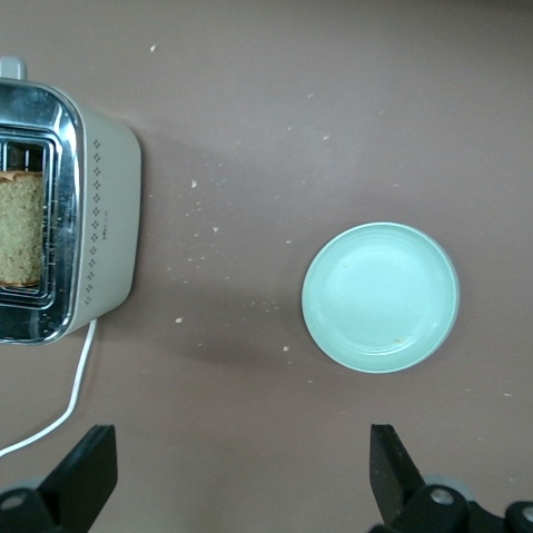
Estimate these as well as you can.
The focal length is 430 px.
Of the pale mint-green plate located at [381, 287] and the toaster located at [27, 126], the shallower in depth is the toaster.
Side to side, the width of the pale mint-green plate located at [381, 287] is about 8 inches.
